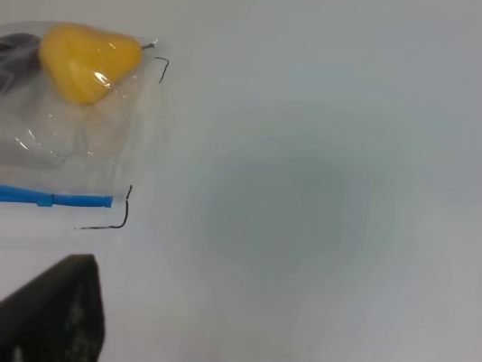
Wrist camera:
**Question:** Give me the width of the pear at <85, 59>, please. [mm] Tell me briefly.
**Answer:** Roughly 73 mm.

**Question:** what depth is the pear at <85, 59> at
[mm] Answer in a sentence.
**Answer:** I'd estimate 513 mm.

